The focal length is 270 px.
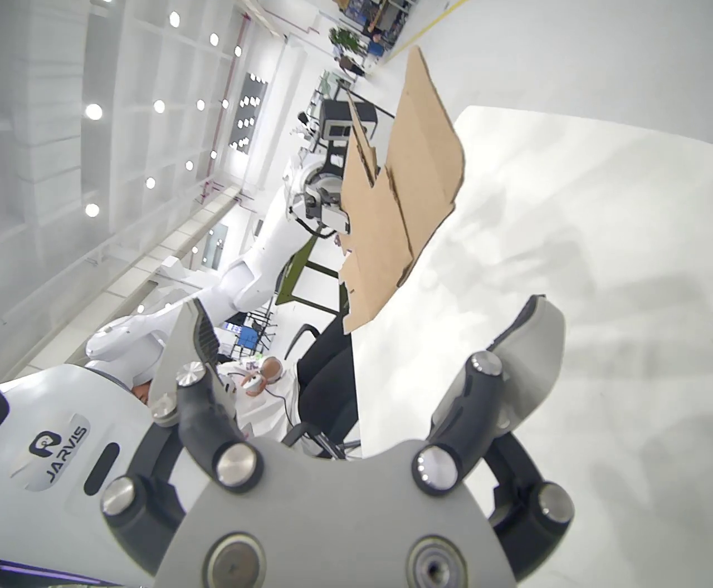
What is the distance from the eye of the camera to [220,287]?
594 mm

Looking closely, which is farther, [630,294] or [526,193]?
[526,193]

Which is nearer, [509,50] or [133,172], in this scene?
[509,50]

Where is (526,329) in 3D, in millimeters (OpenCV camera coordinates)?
(53, 17, 79)

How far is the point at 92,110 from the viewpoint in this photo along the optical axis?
3291 mm

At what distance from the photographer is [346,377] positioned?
2.662 feet

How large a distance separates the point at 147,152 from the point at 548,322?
5995mm

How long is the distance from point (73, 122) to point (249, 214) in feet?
10.338

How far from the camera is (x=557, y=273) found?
260 mm

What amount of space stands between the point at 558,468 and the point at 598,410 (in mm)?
59

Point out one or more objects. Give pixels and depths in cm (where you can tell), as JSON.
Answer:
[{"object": "white table", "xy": [585, 223], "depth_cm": 24.8}, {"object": "carton", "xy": [401, 212]}]

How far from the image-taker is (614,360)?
0.192 m

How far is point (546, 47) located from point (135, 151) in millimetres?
5480

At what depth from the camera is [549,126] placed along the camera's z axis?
32.2cm

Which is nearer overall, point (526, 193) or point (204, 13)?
point (526, 193)

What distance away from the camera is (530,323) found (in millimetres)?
80

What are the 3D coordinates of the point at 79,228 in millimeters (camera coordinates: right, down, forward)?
(-4175, -690, 3725)

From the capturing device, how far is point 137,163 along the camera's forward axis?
4.267m
